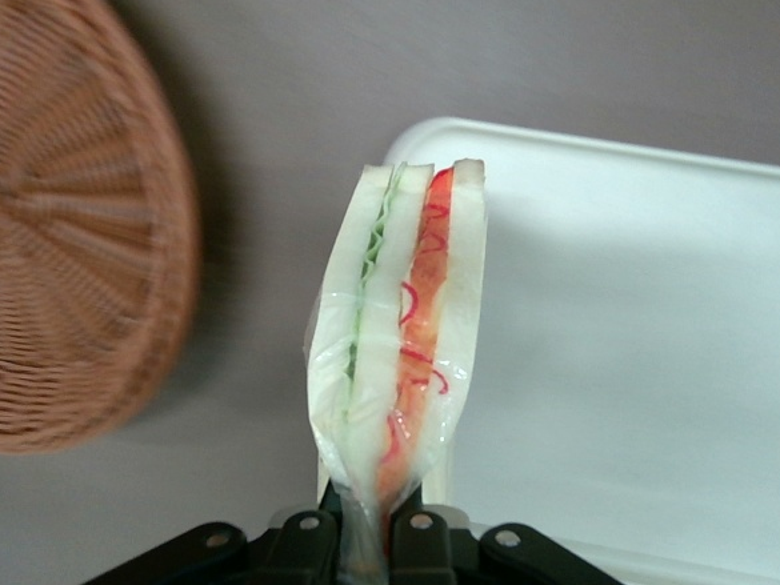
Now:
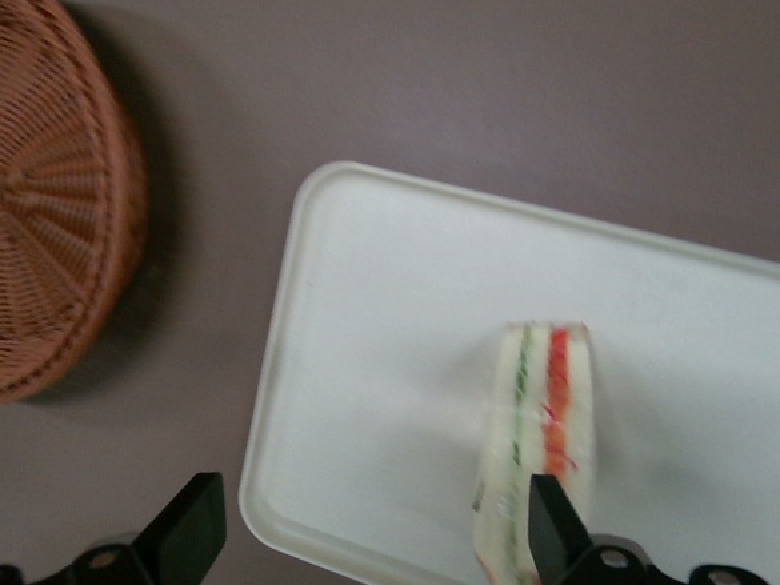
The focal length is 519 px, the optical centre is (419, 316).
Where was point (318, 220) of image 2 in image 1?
hidden
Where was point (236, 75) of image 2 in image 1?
[285, 16]
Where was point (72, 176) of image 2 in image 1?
[91, 168]
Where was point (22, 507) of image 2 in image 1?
[96, 534]
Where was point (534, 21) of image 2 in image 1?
out of view
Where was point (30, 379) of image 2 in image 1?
[101, 418]
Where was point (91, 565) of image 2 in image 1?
on the gripper
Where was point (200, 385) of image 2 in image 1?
[285, 390]
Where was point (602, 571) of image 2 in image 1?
on the gripper
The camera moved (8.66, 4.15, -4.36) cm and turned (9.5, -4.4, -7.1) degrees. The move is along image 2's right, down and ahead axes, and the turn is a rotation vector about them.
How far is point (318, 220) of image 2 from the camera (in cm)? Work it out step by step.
In image 1: hidden, so can't triangulate
Estimated depth ~ 32.7 cm
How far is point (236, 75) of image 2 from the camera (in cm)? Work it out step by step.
In image 1: (285, 16)
Lens distortion: small
Corrected for the turn = (285, 16) rotated by (-9.5, 4.4, 7.1) degrees = (365, 114)
Disparity in x = 365 - 236 = 129 px
Pixels from centre = 365 - 419 = -54 px
Depth = (focal length * move right - pixels from centre * move ahead) / disparity = (519 * 8.66 - (-54) * (-4.36)) / 129 = (4494.54 - 235.44) / 129 = 4259.1 / 129 = 33.0 cm
